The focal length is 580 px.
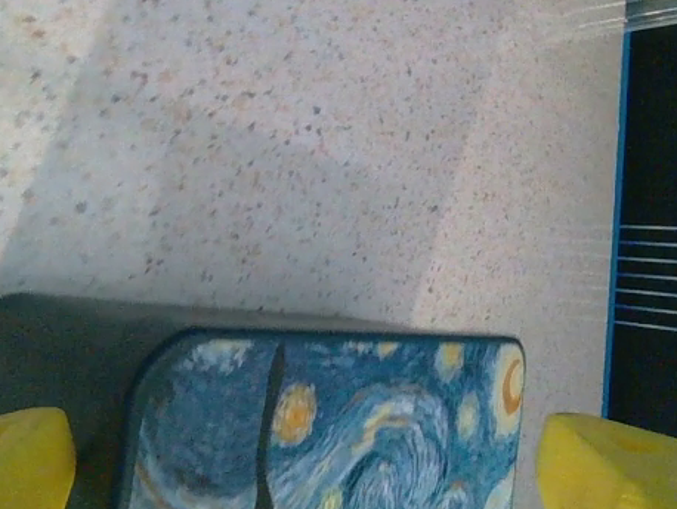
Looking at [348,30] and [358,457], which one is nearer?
[358,457]

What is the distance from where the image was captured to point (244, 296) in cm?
20.9

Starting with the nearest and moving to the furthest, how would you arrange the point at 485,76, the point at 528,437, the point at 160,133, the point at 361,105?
the point at 160,133 < the point at 361,105 < the point at 485,76 < the point at 528,437

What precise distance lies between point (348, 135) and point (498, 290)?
0.634 feet

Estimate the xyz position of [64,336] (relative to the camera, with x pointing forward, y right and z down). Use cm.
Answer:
(11.3, -5.5, 1.7)

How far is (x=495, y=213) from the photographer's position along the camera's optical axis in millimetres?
386

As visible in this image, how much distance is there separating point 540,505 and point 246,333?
46.4cm

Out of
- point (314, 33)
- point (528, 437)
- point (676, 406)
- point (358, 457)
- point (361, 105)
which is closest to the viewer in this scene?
point (358, 457)

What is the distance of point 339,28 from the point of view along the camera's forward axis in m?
0.243

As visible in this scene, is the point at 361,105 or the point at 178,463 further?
the point at 361,105

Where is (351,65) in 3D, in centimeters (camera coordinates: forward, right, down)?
(25.1, 0.5, -8.3)

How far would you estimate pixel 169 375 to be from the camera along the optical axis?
9.4cm

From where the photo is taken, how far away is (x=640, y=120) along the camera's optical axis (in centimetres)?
69.6

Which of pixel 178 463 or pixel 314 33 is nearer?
pixel 178 463

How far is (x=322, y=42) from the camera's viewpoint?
23.5cm

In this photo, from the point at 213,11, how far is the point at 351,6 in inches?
3.20

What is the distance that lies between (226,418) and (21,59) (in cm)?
10.7

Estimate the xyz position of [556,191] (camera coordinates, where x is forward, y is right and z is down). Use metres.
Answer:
(0.482, 0.178, -0.052)

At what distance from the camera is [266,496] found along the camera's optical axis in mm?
114

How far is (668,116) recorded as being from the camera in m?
0.679

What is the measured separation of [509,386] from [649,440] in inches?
5.13

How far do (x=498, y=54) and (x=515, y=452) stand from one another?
26.0 cm

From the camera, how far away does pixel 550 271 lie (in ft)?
1.581
